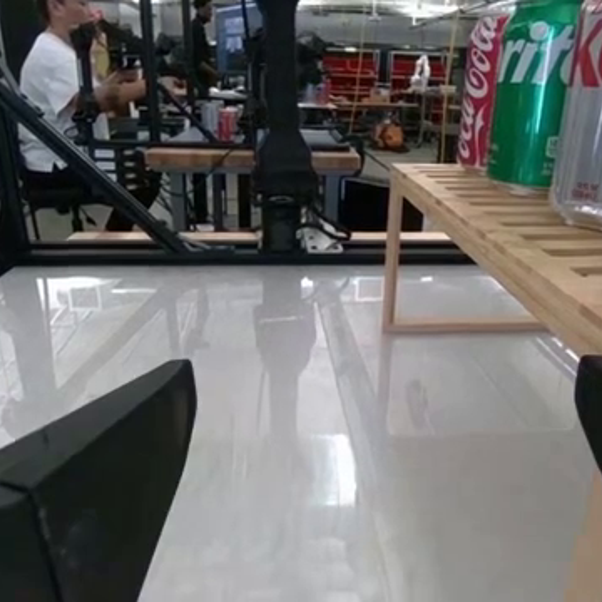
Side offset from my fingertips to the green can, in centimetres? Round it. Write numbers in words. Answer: Right twelve centimetres
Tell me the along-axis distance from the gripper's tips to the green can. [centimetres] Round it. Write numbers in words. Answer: Twenty-eight centimetres
